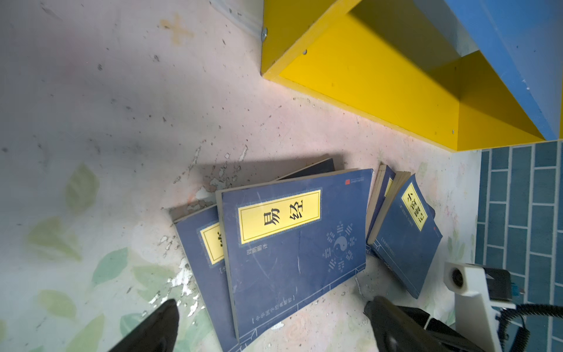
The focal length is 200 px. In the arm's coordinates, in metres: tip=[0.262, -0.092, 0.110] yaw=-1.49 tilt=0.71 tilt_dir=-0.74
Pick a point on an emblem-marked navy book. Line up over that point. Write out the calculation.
Emblem-marked navy book: at (294, 224)
Going straight down, the gripper lands at: (215, 255)
Error right in the picture ≈ 0.073 m
Error up in the picture ≈ 0.021 m
Picture right, in the arm's axes = (cos(yaw), sin(yaw)) = (cos(-1.49), sin(-1.49)) = (0.081, -0.997)
Picture up, in the arm's axes = (-sin(yaw), cos(yaw)) = (0.997, 0.081)
Move = error right × picture right + error up × picture up = 0.073 × (0.081, -0.997) + 0.021 × (0.997, 0.081) = (0.027, -0.071) m
Target = tip + move = (0.262, -0.092) + (0.027, -0.071) = (0.289, -0.163) m
Distance to move = √(0.027² + (-0.071)²) = 0.076 m
Lined up already (within 0.02 m)? 0.076 ≥ 0.02, so no
